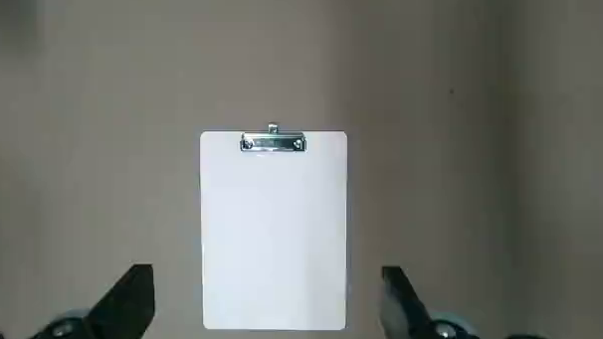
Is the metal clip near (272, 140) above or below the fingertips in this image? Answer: Above.
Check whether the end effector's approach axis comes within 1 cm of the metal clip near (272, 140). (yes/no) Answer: No.
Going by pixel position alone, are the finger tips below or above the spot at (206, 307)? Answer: Above.
